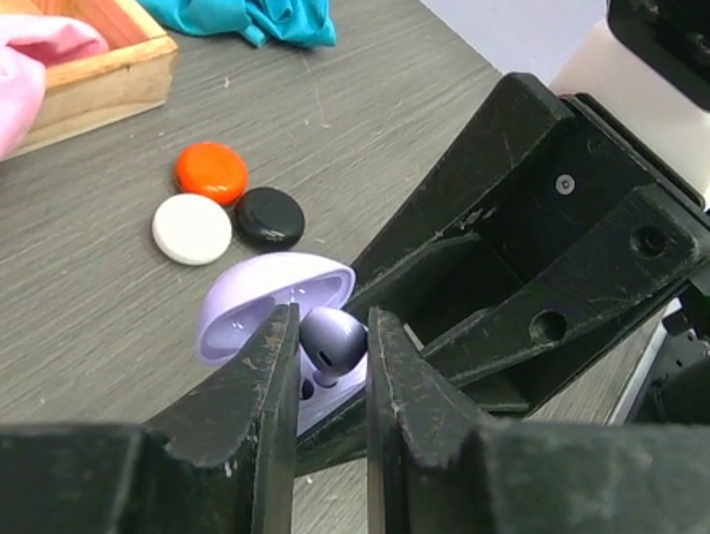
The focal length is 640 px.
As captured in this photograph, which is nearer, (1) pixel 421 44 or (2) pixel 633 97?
(2) pixel 633 97

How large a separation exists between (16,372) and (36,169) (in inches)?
5.44

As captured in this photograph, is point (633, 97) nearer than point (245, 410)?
No

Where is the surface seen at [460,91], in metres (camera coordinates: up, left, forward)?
(0.181, -0.108, 0.653)

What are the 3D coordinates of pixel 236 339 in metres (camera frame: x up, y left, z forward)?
(-0.017, 0.029, 0.154)

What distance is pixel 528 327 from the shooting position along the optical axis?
0.167m

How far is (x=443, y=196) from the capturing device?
0.184 m

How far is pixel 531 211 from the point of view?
192 mm

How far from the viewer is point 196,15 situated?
1.663ft

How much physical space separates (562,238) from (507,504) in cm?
15.9

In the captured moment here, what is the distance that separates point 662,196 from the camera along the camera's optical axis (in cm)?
16.0

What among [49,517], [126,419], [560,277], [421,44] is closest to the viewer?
[49,517]

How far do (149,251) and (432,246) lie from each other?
255 millimetres

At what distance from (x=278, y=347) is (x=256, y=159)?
37.7 centimetres

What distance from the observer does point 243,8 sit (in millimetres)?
507

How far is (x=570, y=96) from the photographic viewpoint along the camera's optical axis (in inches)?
7.26

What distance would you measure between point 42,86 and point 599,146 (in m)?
0.310

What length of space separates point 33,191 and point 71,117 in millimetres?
55

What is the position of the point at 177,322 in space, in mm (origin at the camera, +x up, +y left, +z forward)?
(-33, 105, 371)

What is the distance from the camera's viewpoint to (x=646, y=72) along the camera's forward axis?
0.177m

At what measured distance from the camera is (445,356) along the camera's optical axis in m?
0.169

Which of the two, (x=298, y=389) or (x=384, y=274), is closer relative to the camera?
(x=298, y=389)

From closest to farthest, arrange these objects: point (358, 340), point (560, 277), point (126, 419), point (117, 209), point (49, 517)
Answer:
point (49, 517) < point (358, 340) < point (560, 277) < point (126, 419) < point (117, 209)
